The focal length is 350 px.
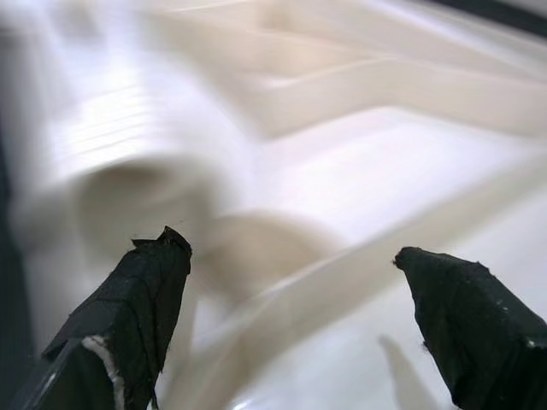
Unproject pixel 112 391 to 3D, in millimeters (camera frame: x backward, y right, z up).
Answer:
(-63, -30, -34)

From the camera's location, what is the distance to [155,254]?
0.273 feet

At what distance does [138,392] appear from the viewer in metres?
0.071

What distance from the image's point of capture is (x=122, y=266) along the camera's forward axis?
78 mm

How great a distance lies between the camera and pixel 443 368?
0.266 feet

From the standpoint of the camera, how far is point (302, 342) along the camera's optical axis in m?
0.127

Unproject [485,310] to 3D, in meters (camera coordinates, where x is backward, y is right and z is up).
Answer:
(-0.069, 0.041, -0.021)

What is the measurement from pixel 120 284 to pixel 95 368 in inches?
0.65

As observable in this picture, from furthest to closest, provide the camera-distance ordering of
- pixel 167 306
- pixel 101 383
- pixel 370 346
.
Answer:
pixel 370 346 → pixel 167 306 → pixel 101 383

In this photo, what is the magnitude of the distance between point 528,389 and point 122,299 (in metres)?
0.073

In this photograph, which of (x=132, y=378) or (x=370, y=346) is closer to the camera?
(x=132, y=378)

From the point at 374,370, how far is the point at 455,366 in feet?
0.161

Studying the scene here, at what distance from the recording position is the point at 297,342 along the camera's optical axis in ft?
0.417

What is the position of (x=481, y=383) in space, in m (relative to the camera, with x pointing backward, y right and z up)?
(-0.068, 0.040, -0.035)

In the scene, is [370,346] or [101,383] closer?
[101,383]

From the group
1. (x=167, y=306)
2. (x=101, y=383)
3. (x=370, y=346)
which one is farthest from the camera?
(x=370, y=346)

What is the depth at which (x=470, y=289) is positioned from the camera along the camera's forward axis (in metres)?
0.074

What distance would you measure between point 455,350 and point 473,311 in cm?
1.2

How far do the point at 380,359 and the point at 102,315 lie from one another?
3.85 inches

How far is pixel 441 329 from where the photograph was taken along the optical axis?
82mm

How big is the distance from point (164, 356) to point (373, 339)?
0.078 m

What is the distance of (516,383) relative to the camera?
6.1cm
